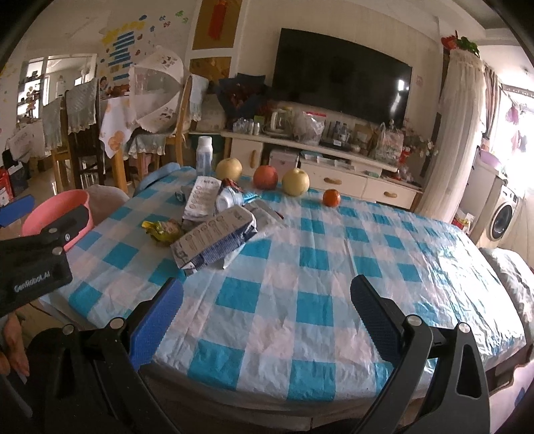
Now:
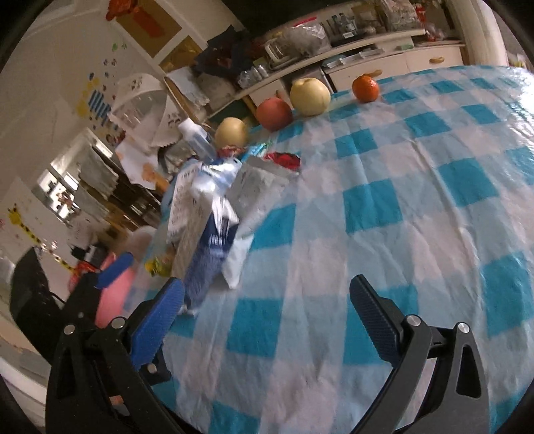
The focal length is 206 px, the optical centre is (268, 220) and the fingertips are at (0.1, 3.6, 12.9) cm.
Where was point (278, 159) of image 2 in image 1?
[273, 211]
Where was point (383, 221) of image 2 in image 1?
[319, 267]
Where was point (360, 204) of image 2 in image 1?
[309, 255]
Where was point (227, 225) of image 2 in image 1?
[251, 231]
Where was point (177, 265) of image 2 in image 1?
[194, 237]
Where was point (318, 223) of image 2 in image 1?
[284, 255]
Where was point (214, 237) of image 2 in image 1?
[242, 233]
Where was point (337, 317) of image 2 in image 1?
[292, 300]
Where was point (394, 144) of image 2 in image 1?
[334, 236]
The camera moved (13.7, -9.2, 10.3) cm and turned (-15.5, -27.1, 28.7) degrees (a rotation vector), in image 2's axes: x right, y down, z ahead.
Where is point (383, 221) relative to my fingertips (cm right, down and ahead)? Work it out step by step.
Match in image 1: (319, 267)
Lens distortion: noticeable, but triangulation still works here
Corrected for the turn = (319, 267) rotated by (15.5, 27.1, -28.7) degrees = (450, 149)
Shift in y = 149 − 221 = -72 px
Pixels from centre = 149 − 220 = -71 px
Depth = (focal length × move down − pixels from centre × move ahead) ÷ shift = (206 × (-9.2) − (-71) × 10.3) ÷ (-72) = (-1895.2 − (-731.3)) ÷ (-72) = -1163.9 ÷ (-72) = 16.2 cm
Right of the camera ≈ 10.2 cm
Down from the camera ≈ 0.1 cm
Offset = (right, down, depth) − fingertips = (10.2, 0.1, 16.2) − (0.1, 3.6, 12.9) = (10.1, -3.5, 3.3) cm
Between the fingers? no
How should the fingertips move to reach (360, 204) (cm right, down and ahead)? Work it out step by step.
Match in image 1: (309, 255)
Lens distortion: too large to triangulate
Depth by eye ≈ 18.8 cm
Right of the camera ≈ 9.1 cm
Down from the camera ≈ -1.7 cm
Offset = (right, down, depth) − fingertips = (9.1, -1.7, 18.8) − (0.1, 3.6, 12.9) = (9.0, -5.3, 5.9) cm
Between the fingers? no
